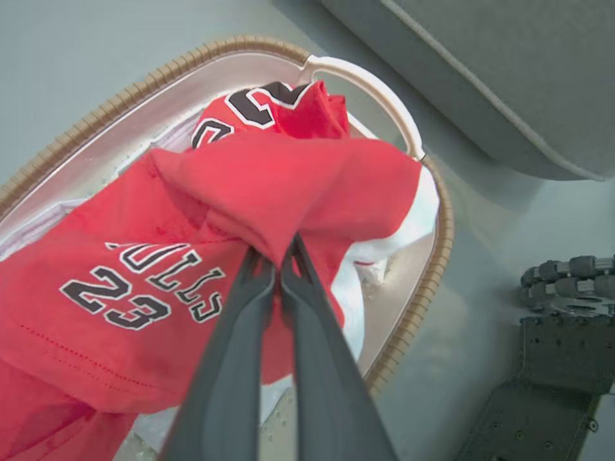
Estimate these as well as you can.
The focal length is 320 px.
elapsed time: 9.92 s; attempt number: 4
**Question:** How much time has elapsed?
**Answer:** The elapsed time is 9.92 s.

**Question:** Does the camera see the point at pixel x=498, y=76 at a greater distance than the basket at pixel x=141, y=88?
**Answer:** yep

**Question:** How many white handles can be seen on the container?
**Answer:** One white handle can be seen.

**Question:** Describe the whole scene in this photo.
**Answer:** A dark two-fingered gripper is reaching over a pale basket with a tan woven-look rim and a white handle, and it appears to be holding a red sports jersey. The jersey has black and white lettering and lies with some white fabric in the basket. A grey padded-looking object is at the top right, and a dark mechanical part is at the lower right.

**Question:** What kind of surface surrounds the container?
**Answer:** It is a plain, smooth, grey-green surface.

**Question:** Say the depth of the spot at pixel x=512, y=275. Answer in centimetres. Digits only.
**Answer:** 45.4

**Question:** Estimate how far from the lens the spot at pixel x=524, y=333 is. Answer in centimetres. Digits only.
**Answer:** 38.3

